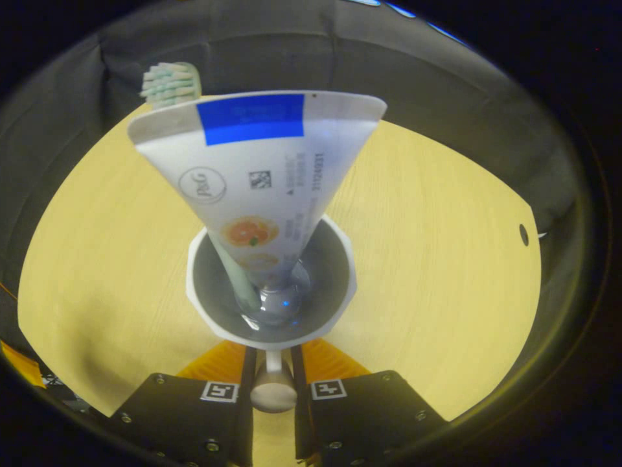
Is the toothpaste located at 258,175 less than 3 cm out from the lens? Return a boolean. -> false
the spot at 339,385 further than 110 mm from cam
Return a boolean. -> false
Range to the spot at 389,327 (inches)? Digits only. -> 7.0
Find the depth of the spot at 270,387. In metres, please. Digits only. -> 0.064
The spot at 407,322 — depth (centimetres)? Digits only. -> 18.0
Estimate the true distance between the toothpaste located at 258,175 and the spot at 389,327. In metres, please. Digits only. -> 0.201
